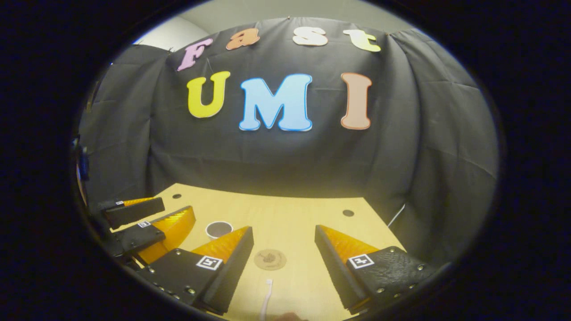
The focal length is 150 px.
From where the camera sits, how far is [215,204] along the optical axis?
57.5 cm

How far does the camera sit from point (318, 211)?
0.582m

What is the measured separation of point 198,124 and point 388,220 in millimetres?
1301

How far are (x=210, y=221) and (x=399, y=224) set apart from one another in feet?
3.050

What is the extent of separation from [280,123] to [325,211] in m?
0.494

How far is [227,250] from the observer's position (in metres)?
0.085

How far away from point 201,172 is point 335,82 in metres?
0.923

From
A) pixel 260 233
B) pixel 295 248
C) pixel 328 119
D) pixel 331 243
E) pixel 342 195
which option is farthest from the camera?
pixel 342 195

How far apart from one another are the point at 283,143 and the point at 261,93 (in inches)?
12.13

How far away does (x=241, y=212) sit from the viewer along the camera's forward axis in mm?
541

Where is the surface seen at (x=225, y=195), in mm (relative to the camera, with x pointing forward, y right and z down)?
(684, -309, 177)

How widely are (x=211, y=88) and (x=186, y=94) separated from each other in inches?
8.07

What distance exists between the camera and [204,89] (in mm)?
644

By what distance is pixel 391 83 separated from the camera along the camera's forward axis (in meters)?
0.487

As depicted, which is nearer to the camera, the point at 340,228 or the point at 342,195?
the point at 340,228

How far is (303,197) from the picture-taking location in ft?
2.351

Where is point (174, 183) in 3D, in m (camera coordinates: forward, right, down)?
(0.809, -0.808, 0.154)

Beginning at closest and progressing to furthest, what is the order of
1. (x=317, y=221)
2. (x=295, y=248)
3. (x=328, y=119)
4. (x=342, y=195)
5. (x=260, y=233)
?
(x=295, y=248)
(x=260, y=233)
(x=317, y=221)
(x=328, y=119)
(x=342, y=195)

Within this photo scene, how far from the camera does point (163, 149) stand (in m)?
0.747

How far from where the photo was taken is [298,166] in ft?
2.227

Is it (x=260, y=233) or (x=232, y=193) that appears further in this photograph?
(x=232, y=193)

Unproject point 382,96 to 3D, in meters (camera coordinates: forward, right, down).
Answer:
(0.521, 0.493, -0.395)
